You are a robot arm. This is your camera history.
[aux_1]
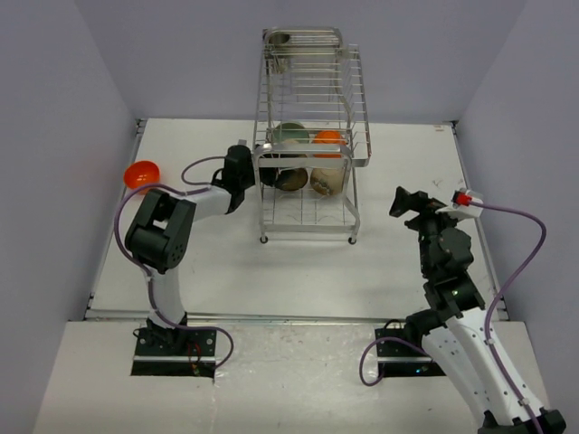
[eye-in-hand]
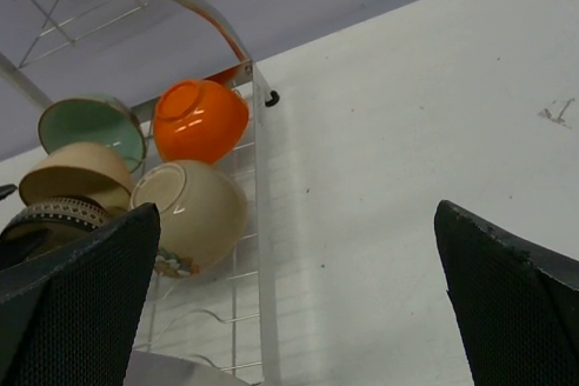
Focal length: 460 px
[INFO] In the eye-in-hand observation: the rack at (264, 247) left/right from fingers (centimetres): left by 3.1
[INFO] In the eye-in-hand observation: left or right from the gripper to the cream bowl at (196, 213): left
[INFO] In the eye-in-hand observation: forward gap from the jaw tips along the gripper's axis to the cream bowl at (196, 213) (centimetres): 12.9
